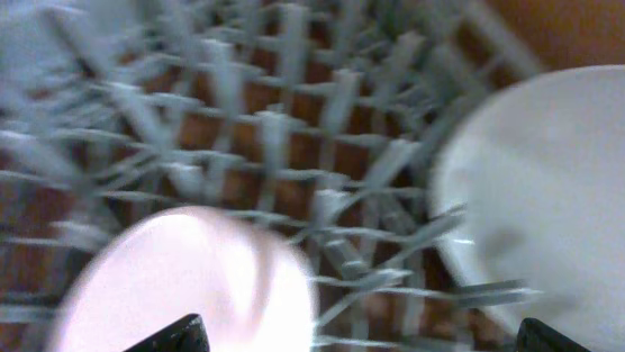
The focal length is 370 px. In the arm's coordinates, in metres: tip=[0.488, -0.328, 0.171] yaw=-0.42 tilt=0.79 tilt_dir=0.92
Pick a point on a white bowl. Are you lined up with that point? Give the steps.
White bowl: pixel (578, 164)
Where the gripper would land if lowered vertically: (302, 331)
Error right in the image ~ 0.179 m
Error up in the image ~ 0.109 m
Image right, in the arm's axes = (cos(yaw), sin(yaw)) = (cos(-0.42), sin(-0.42)) = (0.913, -0.408)
Image up, in the arm's axes = (-sin(yaw), cos(yaw)) = (0.408, 0.913)
Move = error right * image right + error up * image up = 0.179 * (0.913, -0.408) + 0.109 * (0.408, 0.913) = (0.208, 0.026) m
Target = tip + move = (0.488, -0.328) + (0.208, 0.026) = (0.696, -0.302) m
Length of the move = sqrt(0.208**2 + 0.026**2) = 0.210 m
Lined up (within 0.02 m)? 0.210 >= 0.02, so no
